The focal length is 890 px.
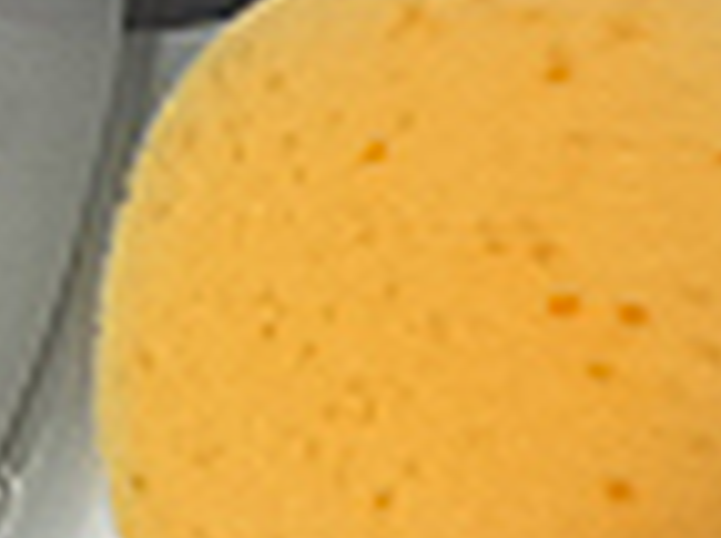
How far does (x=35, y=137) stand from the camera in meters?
0.292

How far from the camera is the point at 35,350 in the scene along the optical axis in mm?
309

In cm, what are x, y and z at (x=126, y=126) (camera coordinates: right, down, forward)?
(-8.2, -5.0, 31.7)

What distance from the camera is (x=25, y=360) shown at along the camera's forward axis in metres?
0.306

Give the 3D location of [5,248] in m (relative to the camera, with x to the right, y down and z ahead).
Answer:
(-0.117, -0.006, 0.292)

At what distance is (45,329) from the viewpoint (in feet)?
1.023

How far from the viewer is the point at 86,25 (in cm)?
30.2

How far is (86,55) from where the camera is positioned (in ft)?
0.988

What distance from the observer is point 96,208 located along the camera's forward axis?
1.029 feet

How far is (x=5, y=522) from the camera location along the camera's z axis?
325 millimetres

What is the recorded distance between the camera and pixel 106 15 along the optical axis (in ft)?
1.005
